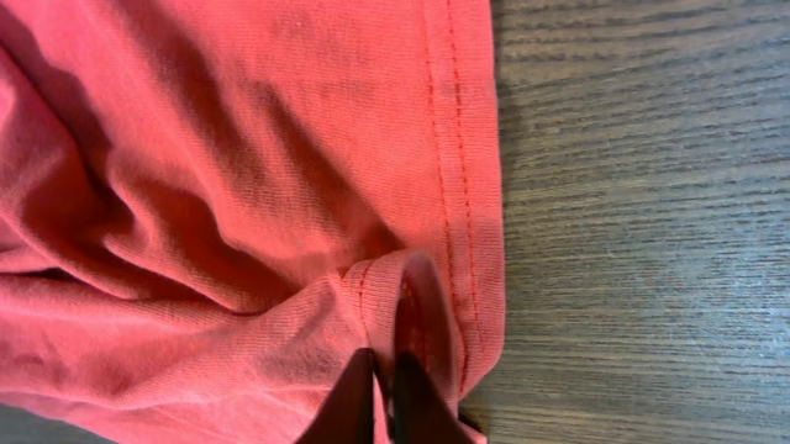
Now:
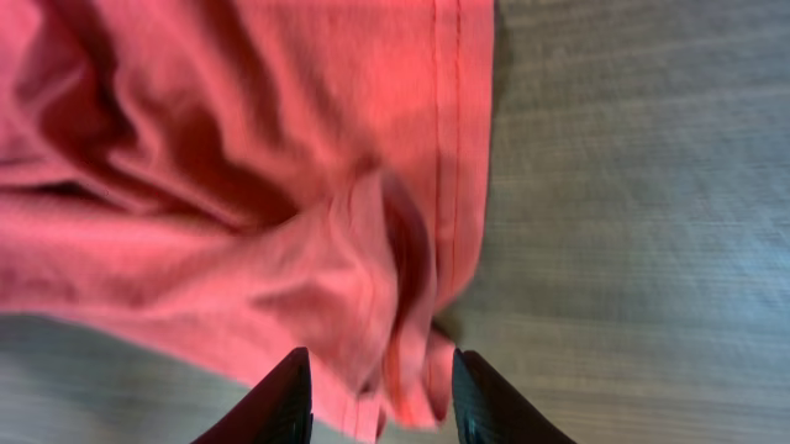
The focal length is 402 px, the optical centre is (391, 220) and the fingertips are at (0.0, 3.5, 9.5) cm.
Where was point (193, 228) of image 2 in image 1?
[188, 313]
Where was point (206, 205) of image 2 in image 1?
[201, 289]
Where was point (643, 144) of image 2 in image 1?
[650, 225]
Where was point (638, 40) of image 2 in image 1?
[635, 118]
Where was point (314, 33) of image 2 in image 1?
[306, 108]
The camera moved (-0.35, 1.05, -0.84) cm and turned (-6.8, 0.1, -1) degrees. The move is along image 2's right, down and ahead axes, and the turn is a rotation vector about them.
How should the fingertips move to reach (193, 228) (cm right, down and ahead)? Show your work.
Match in image 1: (188, 313)
Lens distortion: small
With the camera's turn undone = (188, 313) rotated by (6.8, -0.1, 1) degrees = (190, 260)
Shift in y = 260 − 228 = 32 px
Pixels from centre = 260 − 220 = 40 px
Depth = (focal length × move down − pixels from centre × move ahead) ÷ shift = (402 × 1.05 − 40 × (-0.84)) ÷ 32 = (422.1 − (-33.6)) ÷ 32 = 455.7 ÷ 32 = 14.2 cm
Right of the camera = (x − centre x) × depth ÷ focal length = (193 − 391) × 14.2 ÷ 402 = -7.0 cm
Down from the camera = (y − centre y) × depth ÷ focal length = (228 − 220) × 14.2 ÷ 402 = 0.3 cm
From the fingertips = (right, down, depth) − fingertips = (-7.0, 0.3, 14.2) − (0.0, 3.5, 9.5) = (-7.0, -3.2, 4.7) cm
Would closing now pinch that exact spot? no
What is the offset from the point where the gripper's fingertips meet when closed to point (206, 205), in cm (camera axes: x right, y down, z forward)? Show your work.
Match in image 1: (201, 289)
Lens distortion: small
With the camera's turn undone = (201, 289) rotated by (6.8, -0.1, 1) degrees = (202, 237)
Shift in y = 237 − 205 = 32 px
Pixels from centre = 237 − 220 = 17 px
Depth = (focal length × move down − pixels from centre × move ahead) ÷ shift = (402 × 1.05 − 17 × (-0.84)) ÷ 32 = (422.1 − (-14.28)) ÷ 32 = 436.38 ÷ 32 = 13.6 cm
Right of the camera = (x − centre x) × depth ÷ focal length = (206 − 391) × 13.6 ÷ 402 = -6.3 cm
Down from the camera = (y − centre y) × depth ÷ focal length = (205 − 220) × 13.6 ÷ 402 = -0.5 cm
From the fingertips = (right, down, depth) − fingertips = (-6.3, -0.5, 13.6) − (0.0, 3.5, 9.5) = (-6.3, -4.0, 4.1) cm
Would closing now pinch that exact spot? no
